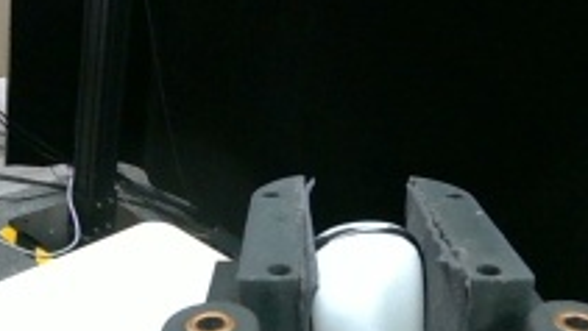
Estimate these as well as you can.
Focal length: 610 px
What is the direct line distance between the spot at pixel (525, 326) and the spot at pixel (458, 248)?
[A] 2.9cm
[B] 1.5cm
B
How far off is the spot at pixel (458, 248) from whoever took this picture?
[A] 4.6cm
[B] 8.3cm
B
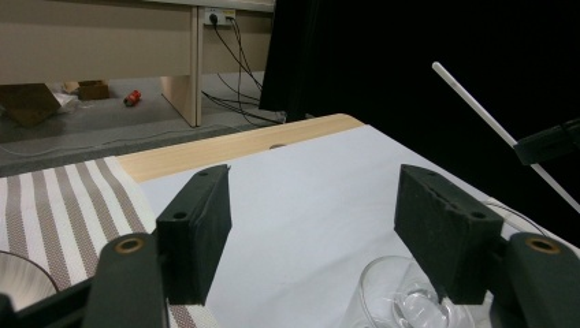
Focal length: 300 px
What is the direct line distance between the spot at pixel (15, 70) and the spot at pixel (104, 81)?
[A] 84.7cm
[B] 53.0cm
A
How far off is the spot at pixel (199, 92) from whoever took this picture?
[A] 172.5cm
[B] 79.8cm
A
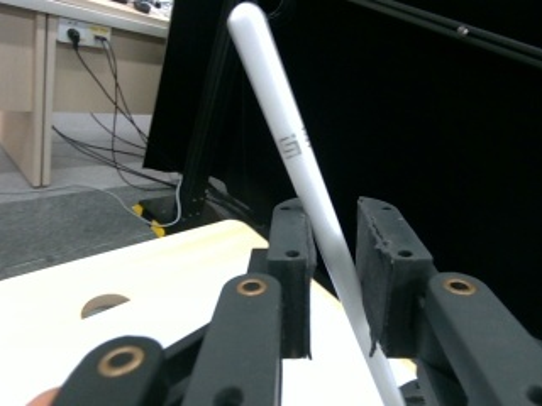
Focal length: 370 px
What is the direct line distance between the spot at pixel (283, 48) and the spot at pixel (493, 200)?
[A] 41.1cm
[B] 82.7cm
[C] 20.4cm
B
How far off is the spot at pixel (427, 283) from whoever took this picture?
[A] 11.8cm
[B] 4.5cm
[C] 2.8cm
[D] 7.3cm
D
